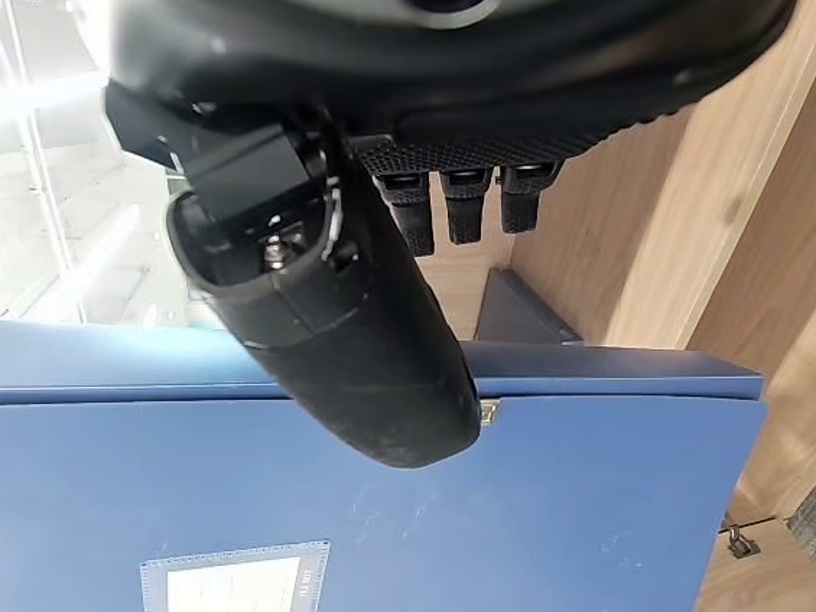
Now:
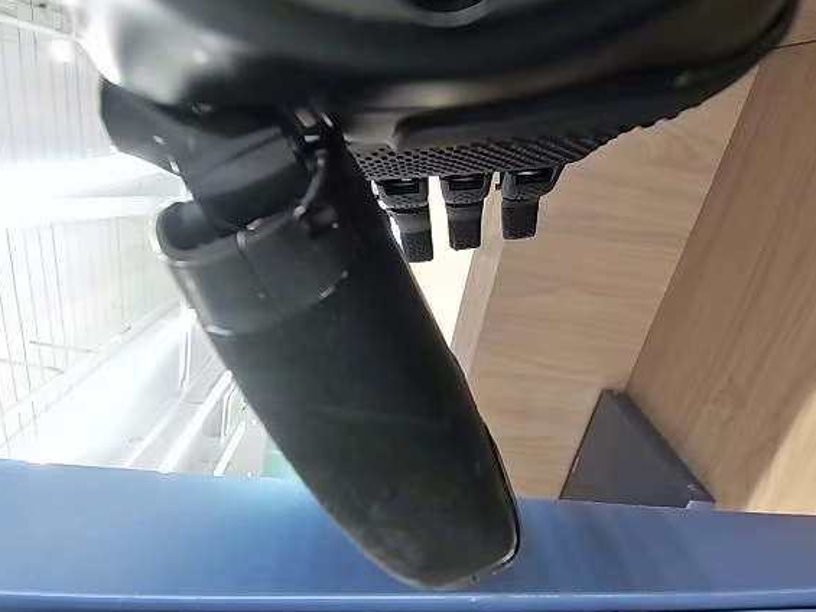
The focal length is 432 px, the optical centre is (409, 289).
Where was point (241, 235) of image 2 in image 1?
moved
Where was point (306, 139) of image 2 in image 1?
on the gripper
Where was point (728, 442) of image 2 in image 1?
[589, 287]
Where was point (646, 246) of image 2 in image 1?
hidden
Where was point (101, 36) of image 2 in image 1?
on the gripper
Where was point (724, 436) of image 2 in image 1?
[586, 283]
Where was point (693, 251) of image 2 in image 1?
hidden
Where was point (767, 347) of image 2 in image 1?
[613, 193]
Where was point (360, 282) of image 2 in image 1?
on the gripper
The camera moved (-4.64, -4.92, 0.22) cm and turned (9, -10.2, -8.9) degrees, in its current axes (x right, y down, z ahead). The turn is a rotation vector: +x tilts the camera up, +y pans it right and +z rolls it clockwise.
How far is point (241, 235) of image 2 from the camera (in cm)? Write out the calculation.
Match in image 1: it moved, so can't triangulate
Depth ≈ 5.8 cm
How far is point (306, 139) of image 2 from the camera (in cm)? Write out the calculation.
Match in image 1: it moves with the camera, so can't triangulate
Depth ≈ 5.7 cm
